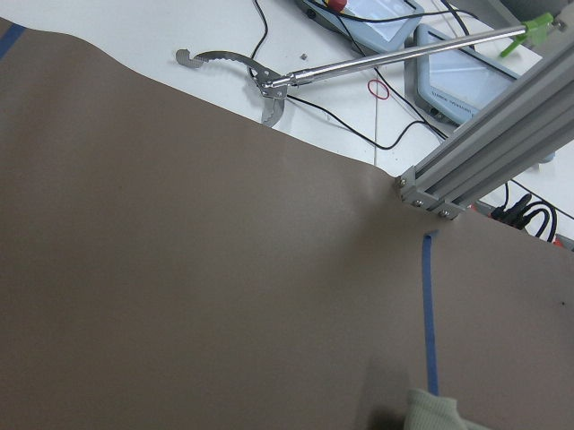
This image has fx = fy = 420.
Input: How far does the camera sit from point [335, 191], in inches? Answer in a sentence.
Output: Relative to the camera, point [335, 191] sits at a depth of 15.6 in.
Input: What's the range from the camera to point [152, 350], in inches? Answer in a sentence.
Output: In this image, the depth of point [152, 350] is roughly 10.5 in.
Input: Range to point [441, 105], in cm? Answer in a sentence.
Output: Point [441, 105] has a depth from the camera of 69.3 cm.
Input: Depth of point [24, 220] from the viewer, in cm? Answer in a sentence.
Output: In this image, the depth of point [24, 220] is roughly 27.2 cm.
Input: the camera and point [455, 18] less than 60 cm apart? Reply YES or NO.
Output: NO
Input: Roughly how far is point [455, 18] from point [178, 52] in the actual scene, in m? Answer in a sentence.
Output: The segment joining point [455, 18] and point [178, 52] has a length of 0.662 m.
